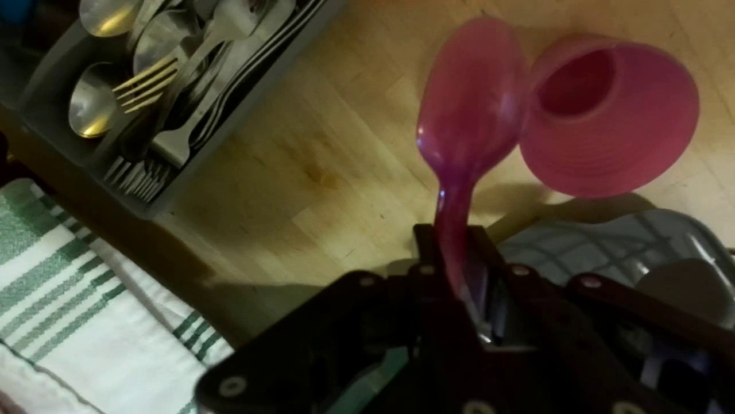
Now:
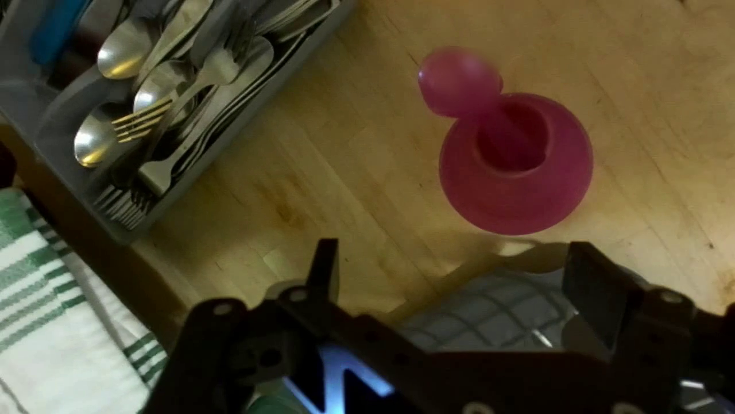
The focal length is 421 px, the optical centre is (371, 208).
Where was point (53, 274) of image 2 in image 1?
[87, 267]
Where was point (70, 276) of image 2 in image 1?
[105, 266]
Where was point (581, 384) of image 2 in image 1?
on the gripper
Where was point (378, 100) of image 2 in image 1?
[417, 45]
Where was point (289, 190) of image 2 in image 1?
[317, 149]
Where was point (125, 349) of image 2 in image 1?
[174, 331]
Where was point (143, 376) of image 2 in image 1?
[197, 354]
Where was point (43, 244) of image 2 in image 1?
[71, 236]
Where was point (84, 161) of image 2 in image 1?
[84, 133]
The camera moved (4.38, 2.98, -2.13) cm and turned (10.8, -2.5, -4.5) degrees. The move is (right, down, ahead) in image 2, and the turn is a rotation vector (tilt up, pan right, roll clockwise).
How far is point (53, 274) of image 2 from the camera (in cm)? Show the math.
In image 1: (87, 267)
Lens distortion: small
Without the rotation = (87, 267) rotated by (-10.8, 2.5, 4.5) degrees = (96, 326)
Parallax in y = 326 - 274 = 52 px
Pixels from centre = 326 - 208 = 118 px
Depth = (focal length × move down - pixels from centre × move ahead) / parallax = (421 × 2.98 - 118 × (-2.13)) / 52 = (1254.58 - (-251.34)) / 52 = 1505.92 / 52 = 29.0 cm
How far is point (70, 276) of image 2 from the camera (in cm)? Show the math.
In image 1: (105, 266)
Lens distortion: small
Without the rotation = (105, 266) rotated by (-10.8, 2.5, 4.5) degrees = (113, 326)
Parallax in y = 326 - 276 = 50 px
Pixels from centre = 326 - 208 = 118 px
Depth = (focal length × move down - pixels from centre × move ahead) / parallax = (421 × 2.98 - 118 × (-2.13)) / 50 = (1254.58 - (-251.34)) / 50 = 1505.92 / 50 = 30.1 cm
